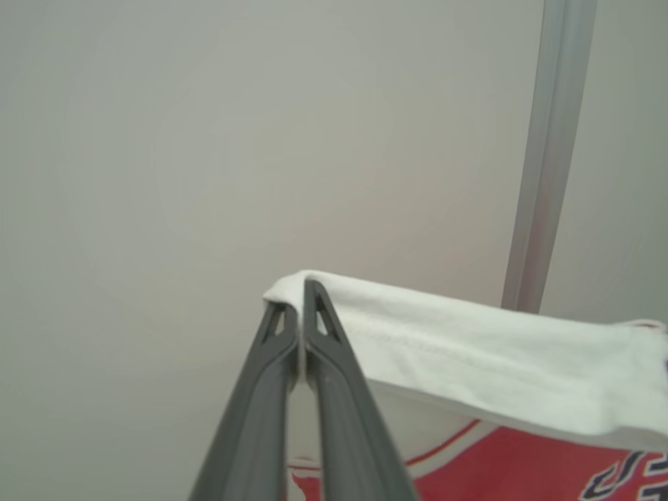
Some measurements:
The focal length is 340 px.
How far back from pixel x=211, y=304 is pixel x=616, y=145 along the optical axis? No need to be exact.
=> Approximately 133 mm.
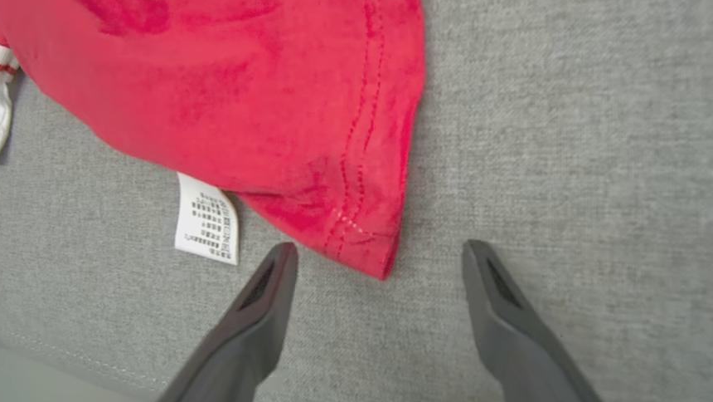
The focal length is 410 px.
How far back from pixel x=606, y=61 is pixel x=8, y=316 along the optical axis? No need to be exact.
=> Approximately 106 mm.
